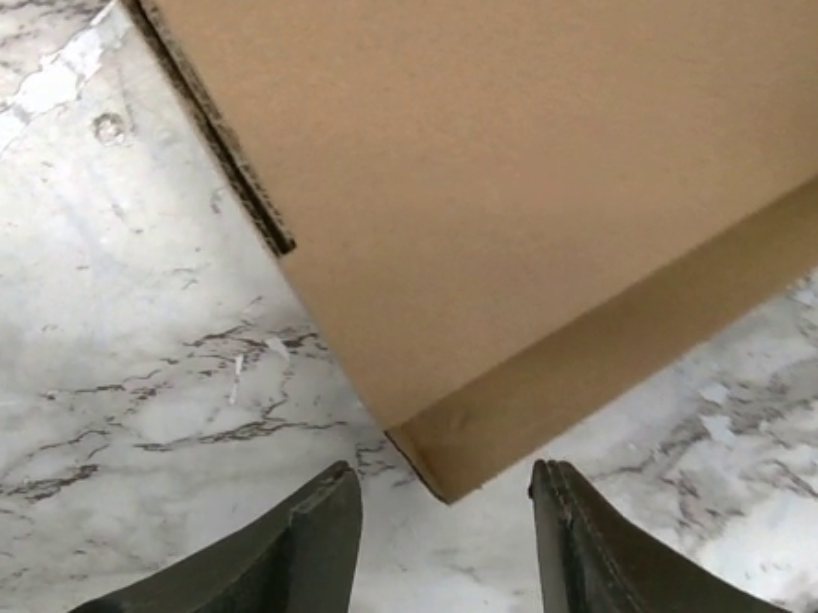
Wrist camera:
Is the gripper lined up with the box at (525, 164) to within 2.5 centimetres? no
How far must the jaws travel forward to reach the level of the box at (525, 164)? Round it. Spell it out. four centimetres
